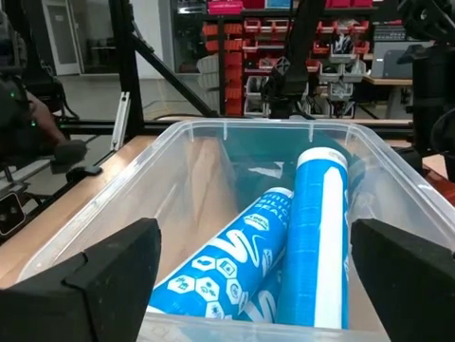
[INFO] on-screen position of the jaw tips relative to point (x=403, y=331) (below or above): Above.
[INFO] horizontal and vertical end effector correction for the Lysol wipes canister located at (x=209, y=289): Left by 1.9 cm, then down by 5.9 cm.
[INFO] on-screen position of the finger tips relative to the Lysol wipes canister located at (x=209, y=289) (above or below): Above.
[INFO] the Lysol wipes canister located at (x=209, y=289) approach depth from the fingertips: 3.5 cm.
